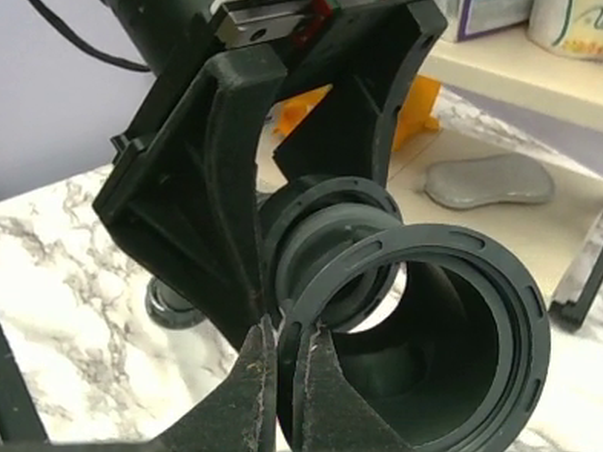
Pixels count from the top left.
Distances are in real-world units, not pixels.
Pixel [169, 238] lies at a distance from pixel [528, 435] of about 0.409 m.
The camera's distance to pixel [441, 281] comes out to 0.156 m.
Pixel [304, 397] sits 0.099 m from the camera.
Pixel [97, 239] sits 0.692 m from the camera.
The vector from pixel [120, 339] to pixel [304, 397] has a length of 0.519 m.
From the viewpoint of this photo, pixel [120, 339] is 0.580 m away.
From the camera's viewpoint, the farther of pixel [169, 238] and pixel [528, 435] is pixel [528, 435].
